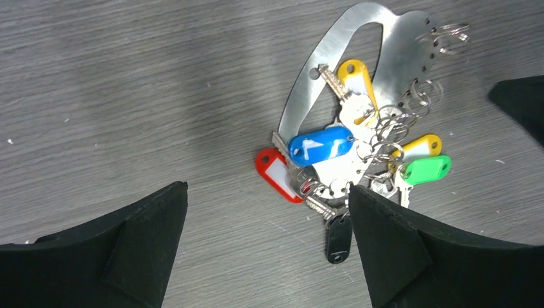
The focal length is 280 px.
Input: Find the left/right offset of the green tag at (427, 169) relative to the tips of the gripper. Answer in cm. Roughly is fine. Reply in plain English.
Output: Laterally, the green tag at (427, 169) lies away from the gripper tips by 13 cm to the right.
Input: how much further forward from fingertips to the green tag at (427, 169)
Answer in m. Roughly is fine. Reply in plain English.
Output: The gripper's remaining advance to be level with the green tag at (427, 169) is 0.05 m.
